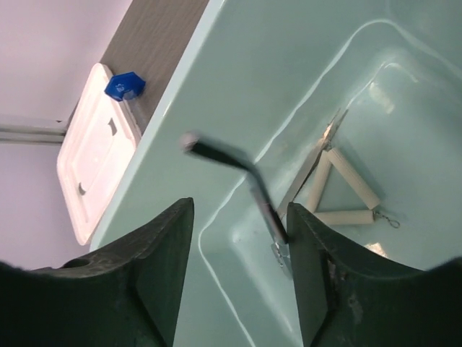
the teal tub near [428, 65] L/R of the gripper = right
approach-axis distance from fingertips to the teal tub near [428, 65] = 101 millimeters
